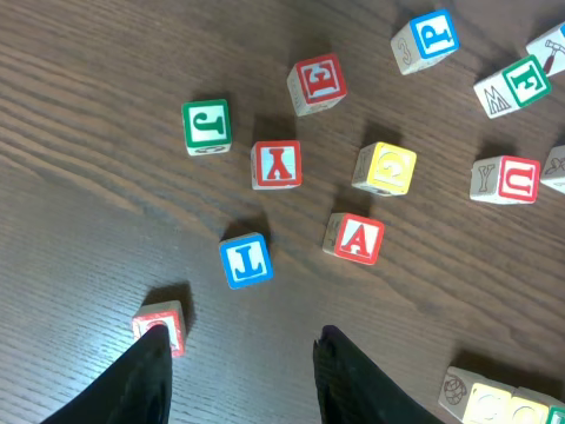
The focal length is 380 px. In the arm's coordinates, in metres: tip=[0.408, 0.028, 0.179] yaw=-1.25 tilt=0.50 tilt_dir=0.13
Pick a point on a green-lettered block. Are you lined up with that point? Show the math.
Green-lettered block: pixel (205, 113)
Going straight down, the gripper lands at: (212, 267)
Gap right in the image ≈ -0.008 m
Gap up in the image ≈ 0.104 m
Image right, in the arm's axes = (cos(yaw), sin(yaw)) = (cos(-1.25), sin(-1.25)) = (0.315, -0.949)
Image up, in the arm's axes = (-sin(yaw), cos(yaw)) = (0.949, 0.315)
Move = gap right × image right + gap up × image up = -0.008 × (0.315, -0.949) + 0.104 × (0.949, 0.315) = (0.096, 0.040) m
New position = tip + move = (0.408, 0.028) + (0.096, 0.040) = (0.504, 0.068) m
Length of the move = √(0.096² + 0.040²) = 0.104 m
Lined up (within 0.02 m)? 0.104 ≥ 0.02, so no
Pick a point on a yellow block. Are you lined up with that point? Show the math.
Yellow block: pixel (393, 160)
Going straight down, the gripper lands at: (212, 267)
Gap right in the image ≈ 0.121 m
Gap up in the image ≈ 0.076 m
Image right, in the arm's axes = (cos(yaw), sin(yaw)) = (cos(-1.25), sin(-1.25)) = (0.315, -0.949)
Image up, in the arm's axes = (-sin(yaw), cos(yaw)) = (0.949, 0.315)
Move = gap right × image right + gap up × image up = 0.121 × (0.315, -0.949) + 0.076 × (0.949, 0.315) = (0.110, -0.091) m
New position = tip + move = (0.408, 0.028) + (0.110, -0.091) = (0.518, -0.063) m
Length of the move = √(0.110² + (-0.091)²) = 0.143 m
Lined up (within 0.02 m)? 0.143 ≥ 0.02, so no
